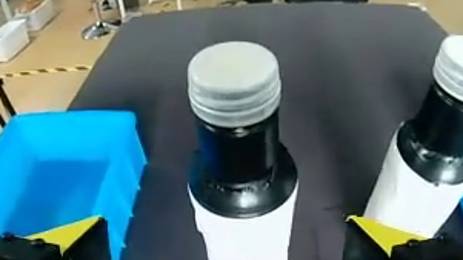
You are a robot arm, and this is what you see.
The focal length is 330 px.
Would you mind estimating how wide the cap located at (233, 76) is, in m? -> It measures about 0.037 meters.
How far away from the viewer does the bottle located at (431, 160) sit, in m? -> 0.160 meters from the camera.
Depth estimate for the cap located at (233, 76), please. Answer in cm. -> Its depth is about 12.9 centimeters.
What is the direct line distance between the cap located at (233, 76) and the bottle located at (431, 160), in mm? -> Close to 122 millimeters.
